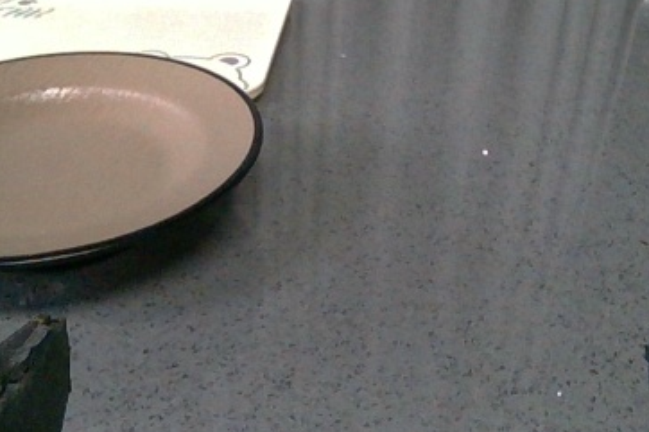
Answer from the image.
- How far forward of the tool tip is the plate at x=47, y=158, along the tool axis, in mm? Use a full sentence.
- Ignoring sideways offset, the plate at x=47, y=158 is ahead of the fingertips along the tool axis by 282 mm.
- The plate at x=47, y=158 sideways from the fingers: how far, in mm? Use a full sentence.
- Compared with the fingertips, the plate at x=47, y=158 sits off to the side by 145 mm left.
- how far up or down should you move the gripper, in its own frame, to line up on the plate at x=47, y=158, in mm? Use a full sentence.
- For the arm to point straight at the plate at x=47, y=158, its up/down shift in gripper coordinates is 125 mm down.
